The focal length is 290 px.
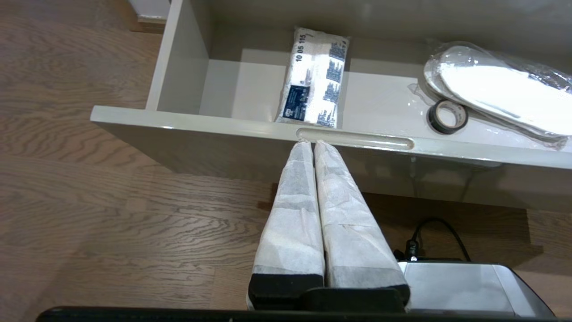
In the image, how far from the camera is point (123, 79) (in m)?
1.032

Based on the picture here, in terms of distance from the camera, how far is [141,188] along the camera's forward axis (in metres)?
0.912

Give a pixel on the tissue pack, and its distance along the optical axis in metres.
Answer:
(314, 77), 0.513 metres

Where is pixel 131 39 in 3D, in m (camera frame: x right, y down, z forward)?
(-0.586, -0.477, 1.082)

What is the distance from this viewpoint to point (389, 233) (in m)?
0.838

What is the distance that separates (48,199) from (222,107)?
0.777 meters

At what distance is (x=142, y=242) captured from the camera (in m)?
0.865

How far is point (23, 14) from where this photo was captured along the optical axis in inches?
44.37

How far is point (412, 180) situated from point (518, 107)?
281 millimetres

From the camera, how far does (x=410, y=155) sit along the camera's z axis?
307 mm

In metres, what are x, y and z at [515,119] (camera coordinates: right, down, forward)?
(0.396, -0.080, 0.498)

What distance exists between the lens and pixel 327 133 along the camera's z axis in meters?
0.297

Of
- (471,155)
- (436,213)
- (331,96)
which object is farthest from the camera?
(436,213)

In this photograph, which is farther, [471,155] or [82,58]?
[82,58]

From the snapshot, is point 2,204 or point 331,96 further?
point 2,204

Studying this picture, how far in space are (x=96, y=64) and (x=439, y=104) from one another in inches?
45.09

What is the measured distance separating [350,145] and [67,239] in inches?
38.40

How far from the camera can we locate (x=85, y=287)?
83.9 centimetres
